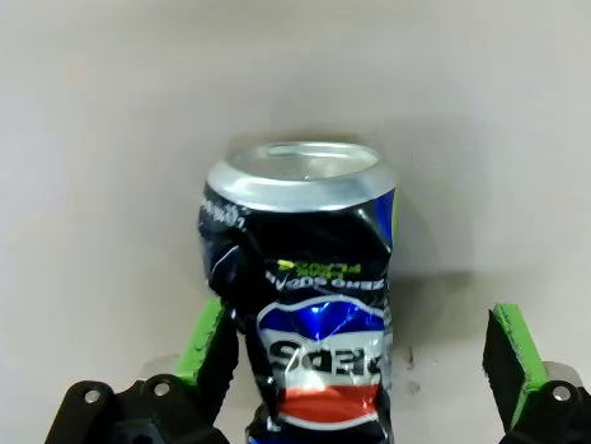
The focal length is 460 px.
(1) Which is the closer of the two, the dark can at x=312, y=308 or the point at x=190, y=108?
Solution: dark can at x=312, y=308
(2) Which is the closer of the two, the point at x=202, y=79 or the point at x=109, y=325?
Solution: point at x=202, y=79
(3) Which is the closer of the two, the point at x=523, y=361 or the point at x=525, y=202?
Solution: point at x=523, y=361
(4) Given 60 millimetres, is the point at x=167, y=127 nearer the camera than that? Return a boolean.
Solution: false
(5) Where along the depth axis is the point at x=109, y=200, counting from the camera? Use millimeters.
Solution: 155
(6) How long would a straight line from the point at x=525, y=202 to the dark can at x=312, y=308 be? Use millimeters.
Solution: 82
